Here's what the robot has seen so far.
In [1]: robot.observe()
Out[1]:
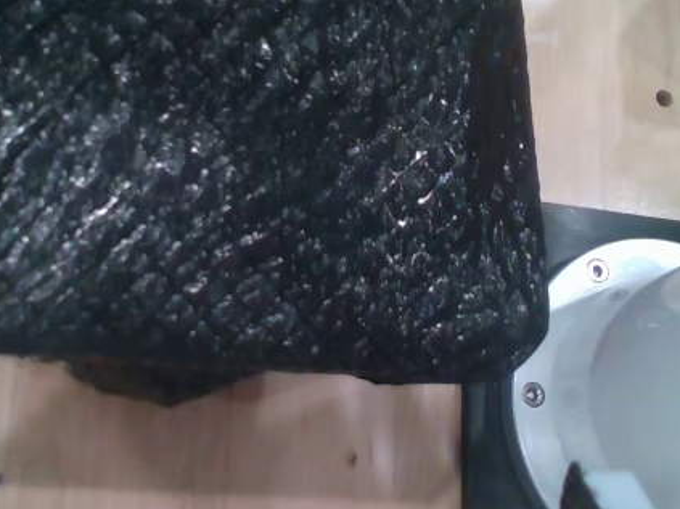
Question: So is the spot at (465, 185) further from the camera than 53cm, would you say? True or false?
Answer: False.

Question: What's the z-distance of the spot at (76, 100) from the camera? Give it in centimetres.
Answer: Approx. 22.2cm.

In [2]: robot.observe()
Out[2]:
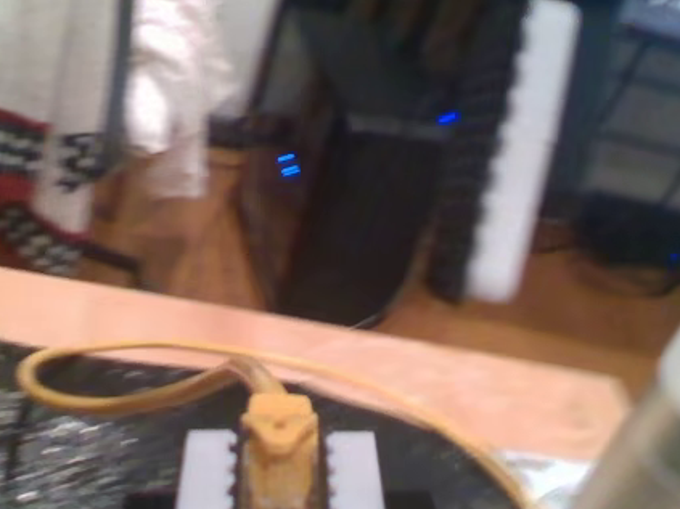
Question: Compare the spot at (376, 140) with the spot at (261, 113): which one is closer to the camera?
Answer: The spot at (376, 140).

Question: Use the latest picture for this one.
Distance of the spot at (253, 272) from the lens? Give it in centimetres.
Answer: Approx. 210.3cm.

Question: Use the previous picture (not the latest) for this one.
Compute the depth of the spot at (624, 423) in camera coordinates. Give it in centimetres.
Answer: Approx. 31.1cm.

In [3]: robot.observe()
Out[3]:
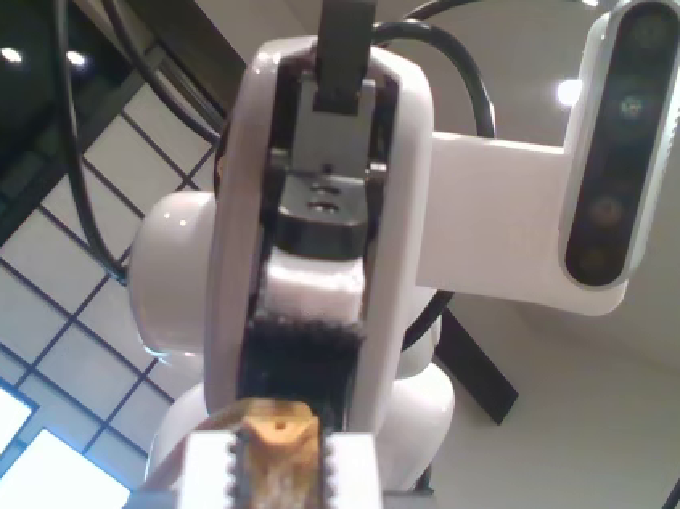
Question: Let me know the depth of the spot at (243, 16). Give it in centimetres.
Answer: Approx. 399.3cm.

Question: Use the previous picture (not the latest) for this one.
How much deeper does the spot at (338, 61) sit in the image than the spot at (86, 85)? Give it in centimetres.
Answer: Approx. 79.8cm.

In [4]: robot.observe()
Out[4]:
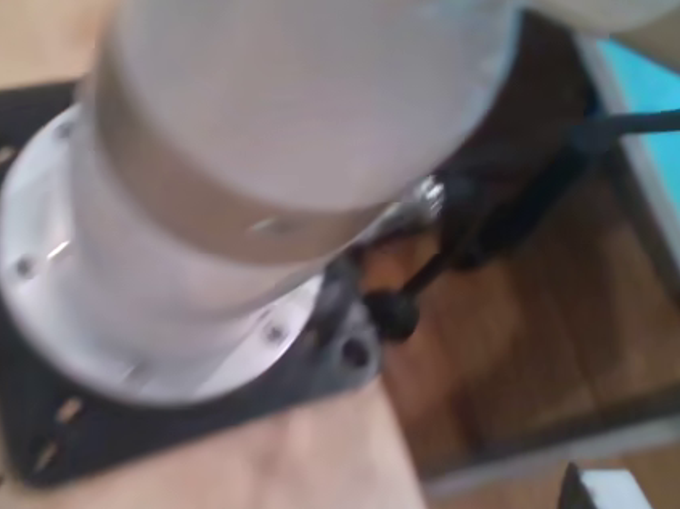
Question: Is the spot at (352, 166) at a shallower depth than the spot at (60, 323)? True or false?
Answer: True.

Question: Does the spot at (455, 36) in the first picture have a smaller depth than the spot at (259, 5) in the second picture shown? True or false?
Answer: True.

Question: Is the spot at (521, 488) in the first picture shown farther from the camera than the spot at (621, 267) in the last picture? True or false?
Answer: False.

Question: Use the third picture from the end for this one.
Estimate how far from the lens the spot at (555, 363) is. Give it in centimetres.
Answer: Approx. 225.4cm.

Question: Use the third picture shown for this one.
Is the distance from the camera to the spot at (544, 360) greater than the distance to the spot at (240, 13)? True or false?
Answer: True.

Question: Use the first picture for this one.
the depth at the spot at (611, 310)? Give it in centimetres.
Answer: Approx. 34.0cm.

